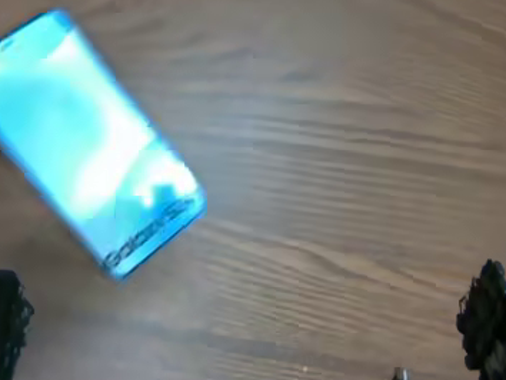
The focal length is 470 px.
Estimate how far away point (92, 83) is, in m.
0.282
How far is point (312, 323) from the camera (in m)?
0.326
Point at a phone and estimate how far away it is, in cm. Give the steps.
Location: (39, 89)
Opposite edges: (30, 181), (131, 100)
Size in the image = sqrt((131 - 30)**2 + (181 - 100)**2) = 129 px
True size ~ 7.6 cm
Depth = focal length * true size / size in the image = 470 * 7.6 / 129 = 27.7 cm
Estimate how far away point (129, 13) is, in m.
0.304
